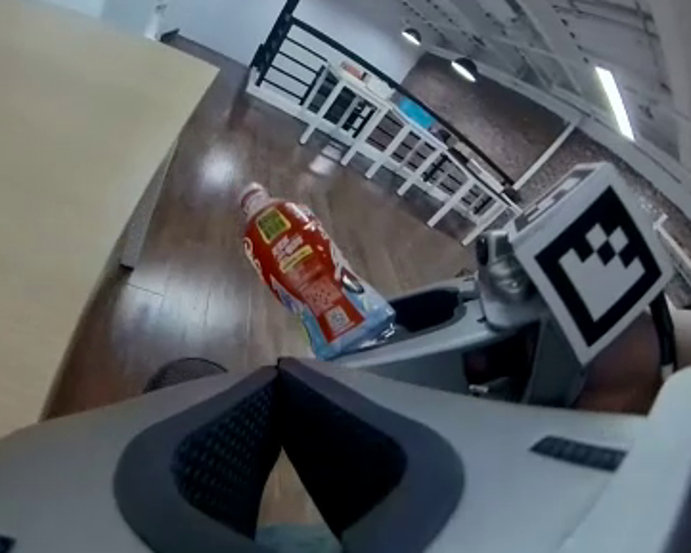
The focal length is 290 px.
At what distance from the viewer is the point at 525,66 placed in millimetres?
4136

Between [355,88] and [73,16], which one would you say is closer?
[73,16]

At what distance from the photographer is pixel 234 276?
1.154 m

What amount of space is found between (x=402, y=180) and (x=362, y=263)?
2.323 m

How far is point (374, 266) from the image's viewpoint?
194.7 cm

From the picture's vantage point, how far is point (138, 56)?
317 mm

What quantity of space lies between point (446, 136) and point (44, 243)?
410.9 cm

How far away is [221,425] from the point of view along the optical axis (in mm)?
74

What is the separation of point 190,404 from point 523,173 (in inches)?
219.59

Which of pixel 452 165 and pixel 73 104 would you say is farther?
pixel 452 165

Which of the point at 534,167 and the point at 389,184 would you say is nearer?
the point at 389,184

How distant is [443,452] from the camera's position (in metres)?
0.064

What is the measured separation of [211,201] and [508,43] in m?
5.172

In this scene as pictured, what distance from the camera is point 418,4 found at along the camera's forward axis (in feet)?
12.913

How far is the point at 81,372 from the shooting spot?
586 mm

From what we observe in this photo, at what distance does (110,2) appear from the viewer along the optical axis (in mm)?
705

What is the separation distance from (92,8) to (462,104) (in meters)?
6.483

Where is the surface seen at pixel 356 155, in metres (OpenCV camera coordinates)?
(0.177, -1.416, 3.285)

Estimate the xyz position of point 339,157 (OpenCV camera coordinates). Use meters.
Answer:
(-0.026, -1.229, 2.879)

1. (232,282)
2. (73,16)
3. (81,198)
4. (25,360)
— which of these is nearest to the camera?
(25,360)

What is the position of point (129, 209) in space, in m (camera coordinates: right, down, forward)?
(-0.164, -0.047, 0.178)

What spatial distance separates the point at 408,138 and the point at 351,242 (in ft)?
7.943

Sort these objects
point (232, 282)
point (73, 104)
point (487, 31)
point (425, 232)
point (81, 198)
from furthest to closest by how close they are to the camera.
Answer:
1. point (487, 31)
2. point (425, 232)
3. point (232, 282)
4. point (73, 104)
5. point (81, 198)
